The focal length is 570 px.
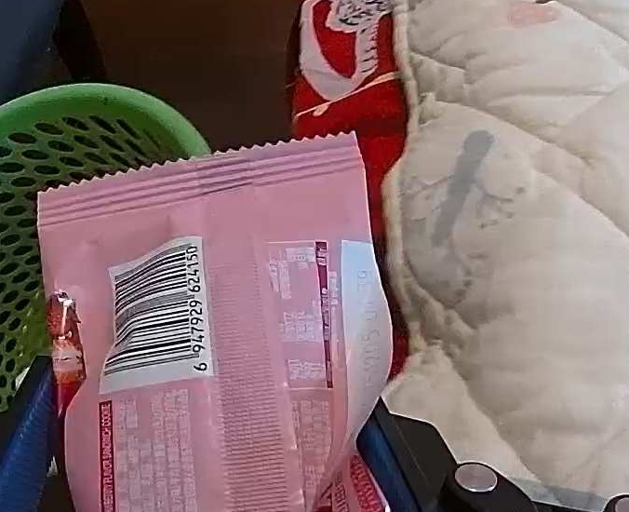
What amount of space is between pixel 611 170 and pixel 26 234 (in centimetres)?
44.0

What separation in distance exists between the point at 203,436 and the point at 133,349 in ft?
0.073

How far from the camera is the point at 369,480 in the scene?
8.8cm

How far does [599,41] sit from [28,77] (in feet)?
1.590

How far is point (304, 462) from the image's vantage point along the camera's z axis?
8.8 centimetres

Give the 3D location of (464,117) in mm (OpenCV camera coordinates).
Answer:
(64, -55, 227)

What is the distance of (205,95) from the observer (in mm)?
1001

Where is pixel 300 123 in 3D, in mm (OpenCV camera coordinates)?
(-8, -81, 347)

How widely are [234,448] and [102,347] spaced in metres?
0.035

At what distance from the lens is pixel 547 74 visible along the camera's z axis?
0.217 metres

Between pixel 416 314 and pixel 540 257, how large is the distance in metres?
0.055

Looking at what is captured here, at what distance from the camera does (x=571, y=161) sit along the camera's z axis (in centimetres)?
19.4

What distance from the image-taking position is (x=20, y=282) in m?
0.468

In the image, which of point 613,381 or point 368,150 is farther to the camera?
point 368,150

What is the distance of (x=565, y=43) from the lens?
224 millimetres

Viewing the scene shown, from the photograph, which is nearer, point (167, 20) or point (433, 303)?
point (433, 303)

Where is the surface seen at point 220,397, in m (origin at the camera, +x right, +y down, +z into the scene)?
(-0.015, 0.024, 0.093)

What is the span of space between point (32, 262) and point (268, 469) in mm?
460

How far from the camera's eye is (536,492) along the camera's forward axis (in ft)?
0.490

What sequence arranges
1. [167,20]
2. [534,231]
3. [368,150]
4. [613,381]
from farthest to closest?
[167,20], [368,150], [534,231], [613,381]

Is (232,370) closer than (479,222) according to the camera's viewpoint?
Yes

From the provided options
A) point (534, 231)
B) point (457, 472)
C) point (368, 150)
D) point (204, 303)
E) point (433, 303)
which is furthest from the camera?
point (368, 150)

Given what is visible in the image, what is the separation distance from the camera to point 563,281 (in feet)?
0.567
